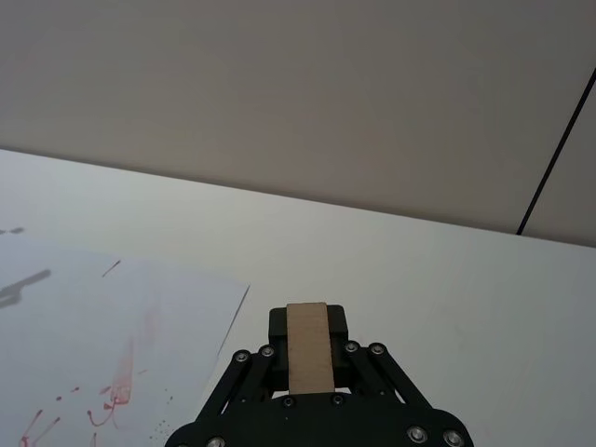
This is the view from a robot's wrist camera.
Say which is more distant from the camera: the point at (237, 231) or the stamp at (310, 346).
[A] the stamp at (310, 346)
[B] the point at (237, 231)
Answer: [B] the point at (237, 231)
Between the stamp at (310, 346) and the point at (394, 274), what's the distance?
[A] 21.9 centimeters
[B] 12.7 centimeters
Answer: [A] 21.9 centimeters
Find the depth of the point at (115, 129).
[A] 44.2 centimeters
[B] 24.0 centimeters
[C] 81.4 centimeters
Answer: [A] 44.2 centimeters
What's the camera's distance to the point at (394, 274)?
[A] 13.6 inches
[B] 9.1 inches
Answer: [A] 13.6 inches
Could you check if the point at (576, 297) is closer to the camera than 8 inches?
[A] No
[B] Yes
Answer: [A] No
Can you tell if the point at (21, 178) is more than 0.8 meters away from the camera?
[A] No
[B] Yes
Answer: [A] No
